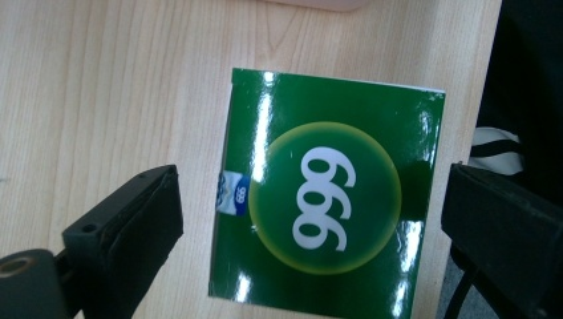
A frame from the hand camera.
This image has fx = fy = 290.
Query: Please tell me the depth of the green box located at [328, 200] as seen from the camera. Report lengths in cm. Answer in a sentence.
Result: From the lens, the green box located at [328, 200] is about 10.2 cm away.
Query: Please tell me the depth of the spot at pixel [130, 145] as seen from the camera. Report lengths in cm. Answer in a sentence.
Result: From the lens, the spot at pixel [130, 145] is about 18.3 cm away.
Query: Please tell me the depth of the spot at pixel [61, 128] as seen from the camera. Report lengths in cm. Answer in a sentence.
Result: From the lens, the spot at pixel [61, 128] is about 18.6 cm away.
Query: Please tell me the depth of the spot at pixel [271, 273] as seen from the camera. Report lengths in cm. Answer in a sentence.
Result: From the lens, the spot at pixel [271, 273] is about 10.4 cm away.
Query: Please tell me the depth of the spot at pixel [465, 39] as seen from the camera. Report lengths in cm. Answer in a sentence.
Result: From the lens, the spot at pixel [465, 39] is about 16.5 cm away.
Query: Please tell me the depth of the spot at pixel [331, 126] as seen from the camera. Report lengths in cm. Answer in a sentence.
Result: From the lens, the spot at pixel [331, 126] is about 10.0 cm away.
